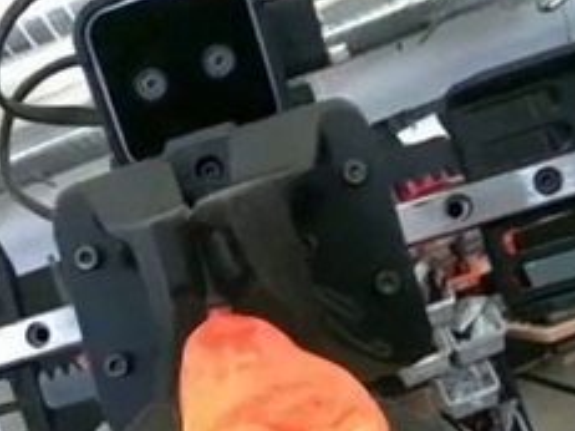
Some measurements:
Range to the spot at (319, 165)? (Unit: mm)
The estimated depth of the spot at (319, 165) from the camera is 179 mm.
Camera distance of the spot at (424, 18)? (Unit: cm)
Looking through the camera, the spot at (424, 18) is about 510.8 cm away.
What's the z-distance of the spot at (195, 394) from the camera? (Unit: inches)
From the viewpoint of this photo, the spot at (195, 394) is 3.8 in away.
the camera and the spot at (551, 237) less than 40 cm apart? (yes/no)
yes
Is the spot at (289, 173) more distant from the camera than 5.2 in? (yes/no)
yes
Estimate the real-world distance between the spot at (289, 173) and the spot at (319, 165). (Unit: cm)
The estimated distance from the spot at (319, 165) to the spot at (289, 173) is 0.9 cm.
